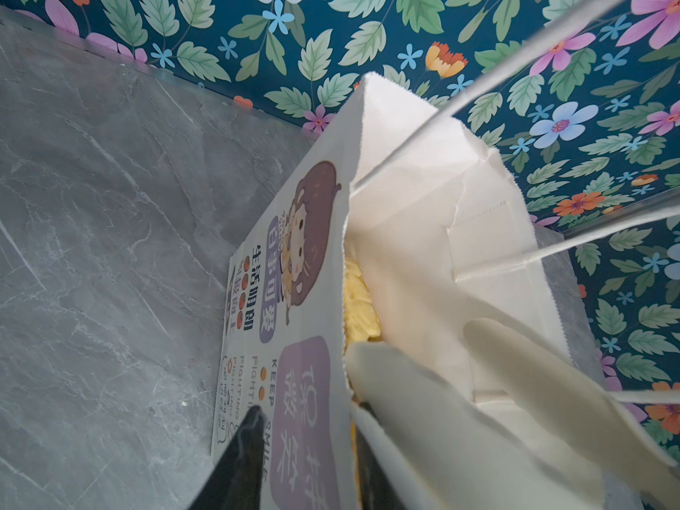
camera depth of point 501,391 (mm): 174
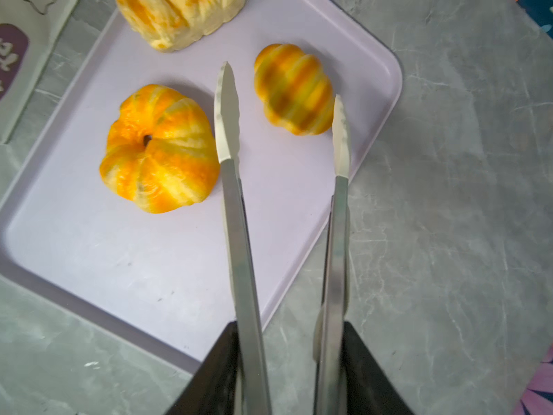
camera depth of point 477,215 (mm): 277
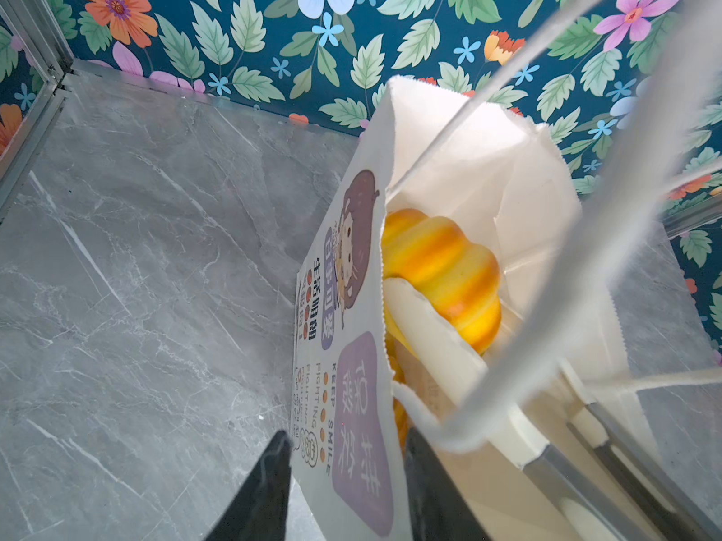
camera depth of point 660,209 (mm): 696
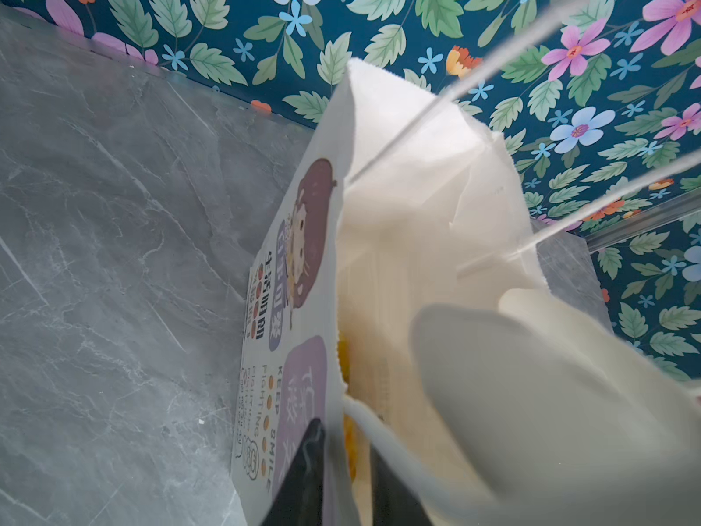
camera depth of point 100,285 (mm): 296
